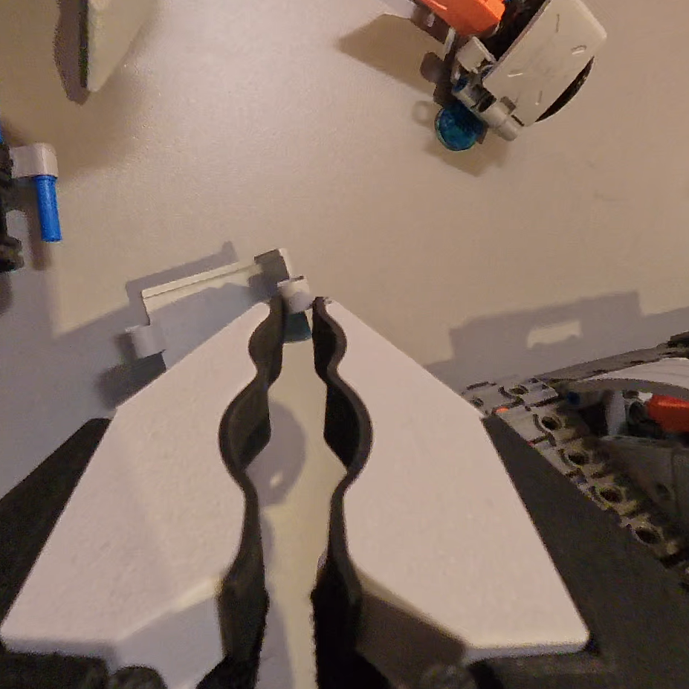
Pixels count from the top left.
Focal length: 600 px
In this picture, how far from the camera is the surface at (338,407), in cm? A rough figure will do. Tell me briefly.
Roughly 10 centimeters.
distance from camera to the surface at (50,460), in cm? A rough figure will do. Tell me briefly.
Depth: 8 centimeters.
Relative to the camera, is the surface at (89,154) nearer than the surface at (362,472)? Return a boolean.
False
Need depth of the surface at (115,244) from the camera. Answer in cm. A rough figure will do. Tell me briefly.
16 centimeters.
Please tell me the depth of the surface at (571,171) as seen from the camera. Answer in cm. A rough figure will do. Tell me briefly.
Estimated at 24 centimeters.
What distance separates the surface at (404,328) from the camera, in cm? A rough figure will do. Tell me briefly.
About 20 centimeters from the camera.
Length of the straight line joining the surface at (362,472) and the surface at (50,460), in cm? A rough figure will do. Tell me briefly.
Approximately 4 centimeters.
